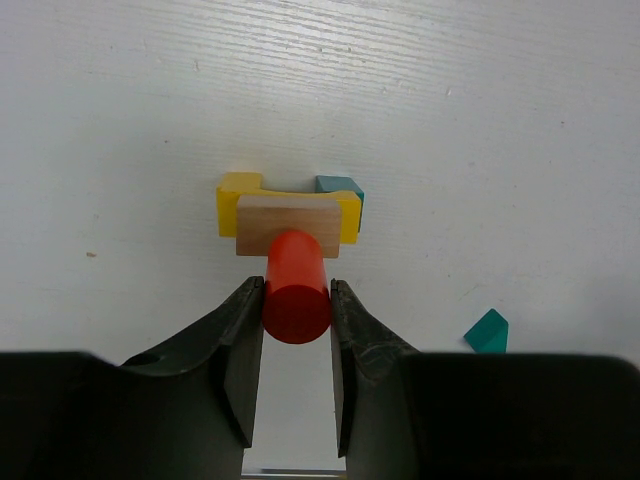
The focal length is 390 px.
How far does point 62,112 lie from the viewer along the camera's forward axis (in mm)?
248

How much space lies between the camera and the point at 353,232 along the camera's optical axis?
0.216 meters

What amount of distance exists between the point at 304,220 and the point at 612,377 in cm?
15.7

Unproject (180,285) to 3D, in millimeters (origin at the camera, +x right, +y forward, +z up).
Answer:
(-100, 298, -32)

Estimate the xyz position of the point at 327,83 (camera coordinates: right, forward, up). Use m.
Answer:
(0.010, 0.257, 0.105)

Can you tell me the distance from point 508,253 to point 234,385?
0.944 feet

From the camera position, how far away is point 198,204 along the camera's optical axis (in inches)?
10.91

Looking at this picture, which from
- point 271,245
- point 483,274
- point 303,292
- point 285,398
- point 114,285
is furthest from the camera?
point 285,398

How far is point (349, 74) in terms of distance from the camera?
10.07 inches

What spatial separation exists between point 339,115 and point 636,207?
0.824 ft

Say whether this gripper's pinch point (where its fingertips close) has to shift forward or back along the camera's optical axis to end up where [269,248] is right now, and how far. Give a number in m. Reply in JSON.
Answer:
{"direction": "forward", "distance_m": 0.037}

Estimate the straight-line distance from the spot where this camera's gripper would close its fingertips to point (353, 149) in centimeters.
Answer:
15.3

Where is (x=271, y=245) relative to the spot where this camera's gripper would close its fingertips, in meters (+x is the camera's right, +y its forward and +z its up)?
(-0.013, 0.032, 0.016)

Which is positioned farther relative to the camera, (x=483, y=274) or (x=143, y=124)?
(x=483, y=274)

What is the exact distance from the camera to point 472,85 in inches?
10.44

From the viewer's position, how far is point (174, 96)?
0.823 ft

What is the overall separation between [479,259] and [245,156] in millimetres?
199

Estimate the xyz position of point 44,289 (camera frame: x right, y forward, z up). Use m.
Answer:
(-0.199, 0.289, -0.034)

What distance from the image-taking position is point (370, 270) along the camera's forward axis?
0.308m

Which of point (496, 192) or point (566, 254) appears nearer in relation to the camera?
point (496, 192)

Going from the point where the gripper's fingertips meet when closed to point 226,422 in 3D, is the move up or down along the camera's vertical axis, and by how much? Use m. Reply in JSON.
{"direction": "down", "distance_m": 0.020}

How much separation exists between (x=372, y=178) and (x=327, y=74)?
77 millimetres

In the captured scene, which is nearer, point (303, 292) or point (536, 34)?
point (303, 292)

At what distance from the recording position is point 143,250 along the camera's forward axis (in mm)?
285

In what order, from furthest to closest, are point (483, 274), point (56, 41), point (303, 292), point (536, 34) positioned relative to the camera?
point (483, 274)
point (536, 34)
point (56, 41)
point (303, 292)

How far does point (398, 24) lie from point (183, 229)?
19.9cm

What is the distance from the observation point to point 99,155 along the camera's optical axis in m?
0.259
